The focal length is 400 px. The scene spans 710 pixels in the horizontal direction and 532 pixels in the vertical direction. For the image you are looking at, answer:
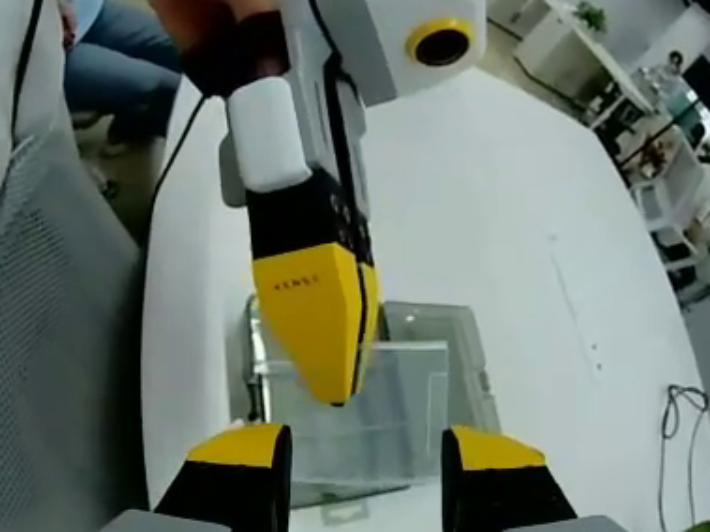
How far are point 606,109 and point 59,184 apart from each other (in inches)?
164.02

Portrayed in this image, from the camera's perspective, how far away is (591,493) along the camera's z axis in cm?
39.3

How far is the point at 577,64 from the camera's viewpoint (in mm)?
3163

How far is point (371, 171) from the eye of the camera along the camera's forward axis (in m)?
0.481

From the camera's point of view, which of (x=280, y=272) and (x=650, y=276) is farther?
(x=650, y=276)

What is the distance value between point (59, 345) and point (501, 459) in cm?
25.6

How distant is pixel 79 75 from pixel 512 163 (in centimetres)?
91.9

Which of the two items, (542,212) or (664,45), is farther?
(664,45)

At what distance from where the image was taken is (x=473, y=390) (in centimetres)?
36.3

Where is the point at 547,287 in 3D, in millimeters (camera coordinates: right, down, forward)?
(285, 34, 538)

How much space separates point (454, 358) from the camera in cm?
37.3

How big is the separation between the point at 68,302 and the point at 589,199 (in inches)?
36.76

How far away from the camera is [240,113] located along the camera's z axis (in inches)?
4.14

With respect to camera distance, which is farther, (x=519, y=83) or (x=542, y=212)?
(x=519, y=83)

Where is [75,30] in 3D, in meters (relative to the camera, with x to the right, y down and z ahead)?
(-0.632, -0.516, 0.605)

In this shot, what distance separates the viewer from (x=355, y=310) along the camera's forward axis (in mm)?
119

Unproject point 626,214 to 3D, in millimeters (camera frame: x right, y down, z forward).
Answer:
(728, -133, 880)

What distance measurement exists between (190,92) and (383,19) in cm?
37.6

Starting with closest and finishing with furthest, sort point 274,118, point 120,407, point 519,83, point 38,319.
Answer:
1. point 274,118
2. point 38,319
3. point 120,407
4. point 519,83

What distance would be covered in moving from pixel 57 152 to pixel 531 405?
0.510m

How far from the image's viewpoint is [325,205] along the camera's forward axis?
0.366 feet

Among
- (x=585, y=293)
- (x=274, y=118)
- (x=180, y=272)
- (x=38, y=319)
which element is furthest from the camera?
(x=585, y=293)

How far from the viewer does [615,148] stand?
3.224m
